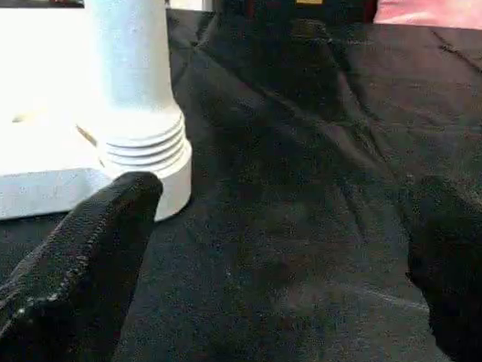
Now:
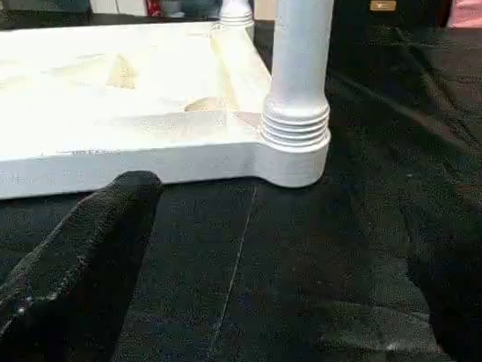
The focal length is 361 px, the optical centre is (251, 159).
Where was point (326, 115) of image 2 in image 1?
[177, 131]
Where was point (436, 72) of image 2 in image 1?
[353, 73]
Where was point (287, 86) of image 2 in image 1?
[116, 95]
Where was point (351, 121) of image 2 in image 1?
[244, 131]
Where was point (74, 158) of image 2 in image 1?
out of view
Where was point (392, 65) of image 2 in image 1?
[307, 63]
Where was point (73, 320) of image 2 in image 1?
on the gripper
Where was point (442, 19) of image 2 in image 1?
[369, 15]
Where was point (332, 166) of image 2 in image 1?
[203, 193]
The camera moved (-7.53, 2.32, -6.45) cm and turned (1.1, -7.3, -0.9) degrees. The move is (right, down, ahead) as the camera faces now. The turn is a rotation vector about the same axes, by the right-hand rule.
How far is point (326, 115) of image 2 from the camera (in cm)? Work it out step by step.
Match in image 1: (177, 131)
Lens distortion: small
Corrected for the turn = (177, 131) rotated by (-1.1, 7.3, 0.9) degrees = (224, 138)
Parallax in x = 224 − 326 = -102 px
Pixels from centre = 224 − 251 = -27 px
Depth = (focal length × move right − pixels from centre × move ahead) / parallax = (361 × (-7.53) − (-27) × (-6.45)) / (-102) = (-2718.33 − 174.15) / (-102) = -2892.48 / (-102) = 28.4 cm
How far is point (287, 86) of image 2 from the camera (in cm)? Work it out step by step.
Match in image 1: (116, 95)
Lens distortion: small
Corrected for the turn = (116, 95) rotated by (-1.1, 7.3, 0.9) degrees = (168, 103)
Parallax in x = 168 − 287 = -119 px
Pixels from centre = 168 − 251 = -83 px
Depth = (focal length × move right − pixels from centre × move ahead) / parallax = (361 × (-7.53) − (-83) × (-6.45)) / (-119) = (-2718.33 − 535.35) / (-119) = -3253.68 / (-119) = 27.3 cm
